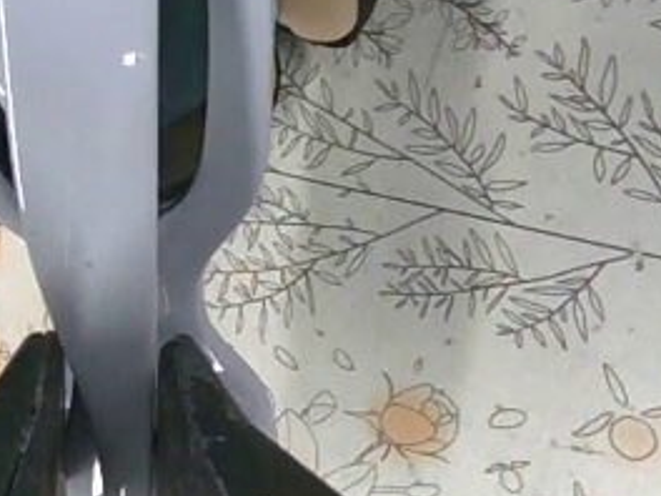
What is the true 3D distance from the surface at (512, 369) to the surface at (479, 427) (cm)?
~1.6 cm
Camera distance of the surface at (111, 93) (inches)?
~5.0 in
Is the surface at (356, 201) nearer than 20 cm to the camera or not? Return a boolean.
False
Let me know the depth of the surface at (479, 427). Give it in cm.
~25.2 cm
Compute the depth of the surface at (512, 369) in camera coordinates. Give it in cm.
~24.7 cm
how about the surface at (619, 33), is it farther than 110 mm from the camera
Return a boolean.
True
